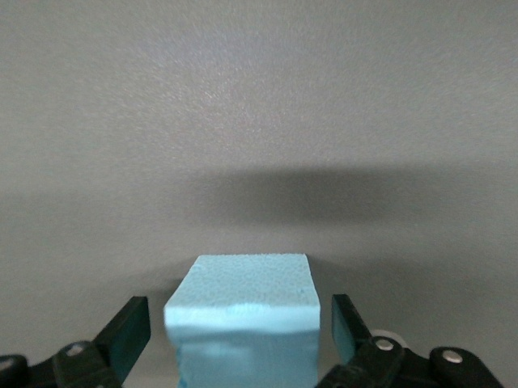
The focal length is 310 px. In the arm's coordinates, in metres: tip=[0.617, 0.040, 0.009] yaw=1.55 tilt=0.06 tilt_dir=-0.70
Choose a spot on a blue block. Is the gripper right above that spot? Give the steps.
Blue block: pixel (241, 315)
Going straight down, the gripper lands at: (241, 315)
Gap right in the image ≈ 0.005 m
Gap up in the image ≈ 0.025 m
Image right, in the arm's axes = (cos(yaw), sin(yaw)) = (cos(1.55), sin(1.55)) = (0.021, 1.000)
Image up, in the arm's axes = (-sin(yaw), cos(yaw)) = (-1.000, 0.021)
Move = gap right × image right + gap up × image up = 0.005 × (0.021, 1.000) + 0.025 × (-1.000, 0.021) = (-0.025, 0.006) m
Goal = tip + move = (0.617, 0.040) + (-0.025, 0.006) = (0.592, 0.046) m
Length of the move = √((-0.025)² + 0.006²) = 0.026 m
Lined up (within 0.02 m)? 0.026 ≥ 0.02, so no
